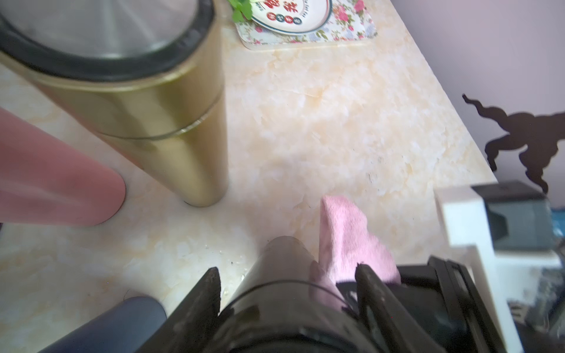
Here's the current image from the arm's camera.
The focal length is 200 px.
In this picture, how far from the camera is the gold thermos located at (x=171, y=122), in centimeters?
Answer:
Approximately 7.2 cm
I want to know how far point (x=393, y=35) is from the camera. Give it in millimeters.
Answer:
Approximately 463 mm
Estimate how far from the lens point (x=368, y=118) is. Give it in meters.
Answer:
Approximately 0.370 m
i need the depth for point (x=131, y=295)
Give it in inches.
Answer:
Approximately 8.2 in
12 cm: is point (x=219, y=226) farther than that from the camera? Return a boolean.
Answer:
True
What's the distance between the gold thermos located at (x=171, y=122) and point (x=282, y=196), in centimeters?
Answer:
Approximately 22.2 cm
